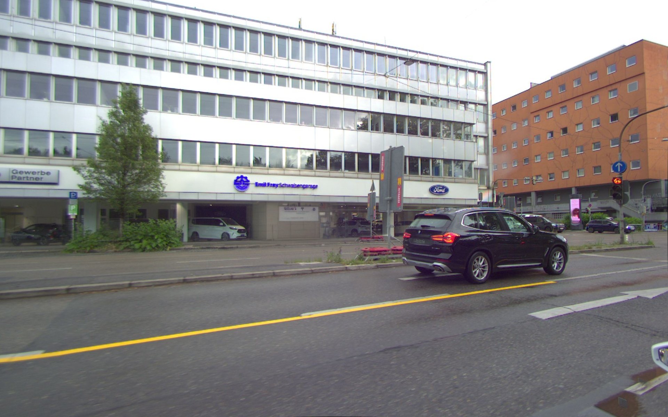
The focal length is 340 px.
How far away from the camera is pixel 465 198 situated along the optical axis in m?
32.7

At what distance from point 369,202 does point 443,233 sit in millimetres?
18708

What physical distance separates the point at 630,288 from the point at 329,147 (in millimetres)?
23260

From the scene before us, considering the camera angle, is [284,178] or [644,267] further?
[284,178]

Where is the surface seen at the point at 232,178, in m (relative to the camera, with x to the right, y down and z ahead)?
(-7.70, -2.34, 25.42)

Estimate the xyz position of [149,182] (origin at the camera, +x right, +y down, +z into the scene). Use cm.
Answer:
(-1281, -186, 2348)

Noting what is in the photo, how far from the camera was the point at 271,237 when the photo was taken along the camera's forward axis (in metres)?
26.7

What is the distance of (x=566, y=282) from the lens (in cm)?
723

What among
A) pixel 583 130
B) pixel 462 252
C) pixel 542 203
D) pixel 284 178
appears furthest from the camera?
pixel 542 203

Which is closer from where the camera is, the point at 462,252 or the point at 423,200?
the point at 462,252

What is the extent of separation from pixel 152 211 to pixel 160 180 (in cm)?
944

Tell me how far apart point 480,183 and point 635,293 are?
34.0 meters

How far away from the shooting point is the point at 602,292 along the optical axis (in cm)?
656

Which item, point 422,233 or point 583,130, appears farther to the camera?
point 583,130

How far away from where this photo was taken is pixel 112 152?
19.1 m

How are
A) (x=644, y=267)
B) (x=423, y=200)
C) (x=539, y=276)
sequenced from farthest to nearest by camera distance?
(x=423, y=200), (x=644, y=267), (x=539, y=276)

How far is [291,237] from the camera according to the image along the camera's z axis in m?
26.8

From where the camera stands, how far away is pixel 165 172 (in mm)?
23864

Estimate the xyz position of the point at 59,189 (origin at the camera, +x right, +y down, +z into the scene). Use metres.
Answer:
(-17.64, -1.29, 21.83)

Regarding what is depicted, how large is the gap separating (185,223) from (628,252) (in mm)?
27651

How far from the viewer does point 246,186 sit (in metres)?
25.7

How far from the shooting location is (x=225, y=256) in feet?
43.1

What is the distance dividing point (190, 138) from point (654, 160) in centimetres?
6633
